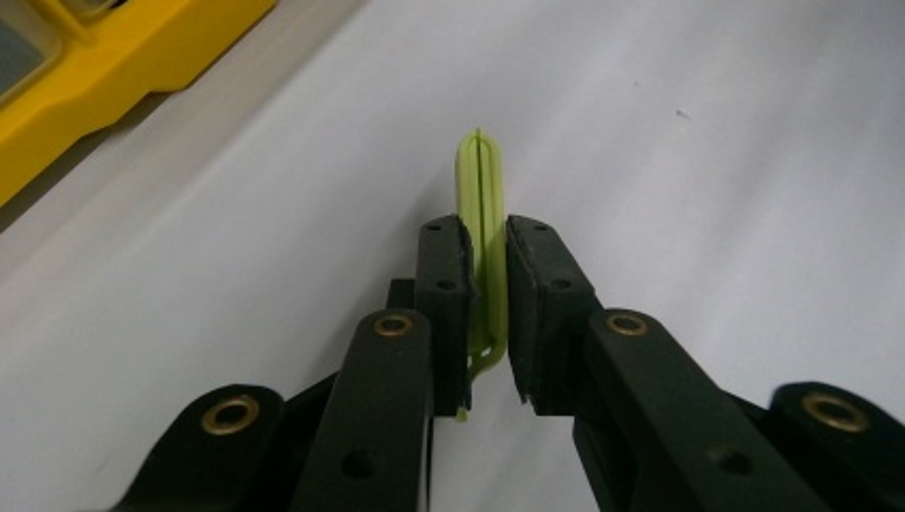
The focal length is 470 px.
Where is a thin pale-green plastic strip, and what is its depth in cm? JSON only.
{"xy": [479, 169], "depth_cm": 9.7}
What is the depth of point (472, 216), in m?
0.096
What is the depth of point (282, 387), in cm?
12.9
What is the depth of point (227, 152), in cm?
15.4
